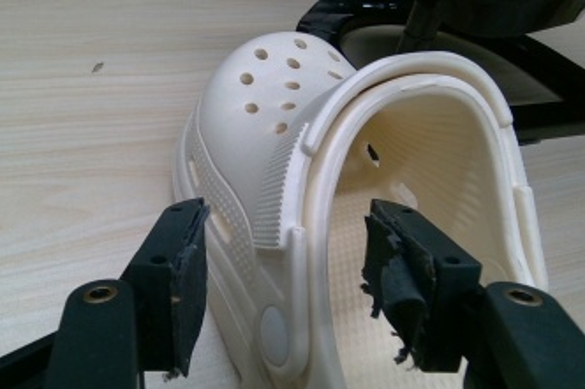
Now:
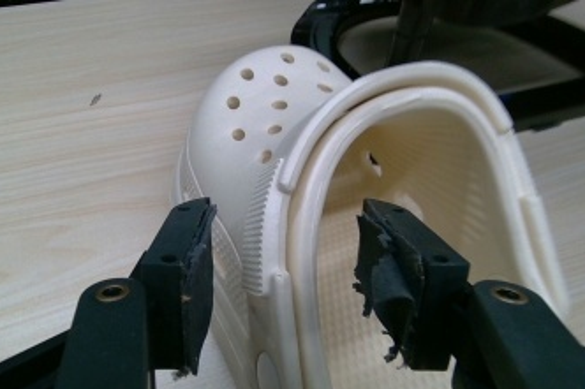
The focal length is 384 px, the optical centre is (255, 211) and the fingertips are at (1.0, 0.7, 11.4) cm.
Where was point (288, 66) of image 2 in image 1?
[300, 51]
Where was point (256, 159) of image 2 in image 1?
[270, 130]
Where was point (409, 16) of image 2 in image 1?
[420, 16]
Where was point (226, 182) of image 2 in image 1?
[239, 150]
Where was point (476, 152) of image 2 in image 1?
[478, 141]
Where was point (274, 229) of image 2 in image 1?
[295, 188]
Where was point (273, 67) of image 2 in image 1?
[287, 51]
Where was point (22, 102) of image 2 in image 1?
[20, 61]
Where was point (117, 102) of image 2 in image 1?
[119, 72]
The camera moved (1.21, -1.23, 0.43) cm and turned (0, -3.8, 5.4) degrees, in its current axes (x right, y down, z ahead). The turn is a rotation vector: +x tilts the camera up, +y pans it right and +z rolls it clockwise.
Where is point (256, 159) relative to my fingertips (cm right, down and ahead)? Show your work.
In image 1: (270, 130)
Lens distortion: small
Without the rotation = (270, 130) rotated by (0, 3.8, -5.4) degrees = (288, 127)
Parallax in x = 288 - 256 = 32 px
Pixels from centre = 288 - 255 = 33 px
Depth = (focal length * move right - pixels from centre * move ahead) / parallax = (384 * 1.21 - 33 * 0.43) / 32 = (464.64 - 14.19) / 32 = 450.45 / 32 = 14.1 cm
Right of the camera = (x - centre x) * depth / focal length = (256 - 255) * 14.1 / 384 = 0.0 cm
Down from the camera = (y - centre y) * depth / focal length = (159 - 211) * 14.1 / 384 = -1.9 cm
Offset = (right, down, depth) - fingertips = (0.0, -1.9, 14.1) - (1.0, 0.7, 11.4) = (-1.0, -2.6, 2.7) cm
Would closing now pinch that exact spot? no
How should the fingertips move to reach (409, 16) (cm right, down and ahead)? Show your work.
In image 1: (420, 16)
Lens distortion: small
Without the rotation = (420, 16) rotated by (0, 3.8, -5.4) degrees = (431, -6)
Parallax in x = 431 - 409 = 22 px
Pixels from centre = 431 - 255 = 176 px
Depth = (focal length * move right - pixels from centre * move ahead) / parallax = (384 * 1.21 - 176 * 0.43) / 22 = (464.64 - 75.68) / 22 = 388.96 / 22 = 17.7 cm
Right of the camera ~ 7.2 cm
Down from the camera ~ -9.1 cm
Offset = (right, down, depth) - fingertips = (7.2, -9.1, 17.7) - (1.0, 0.7, 11.4) = (6.2, -9.8, 6.3) cm
Would closing now pinch that exact spot? no
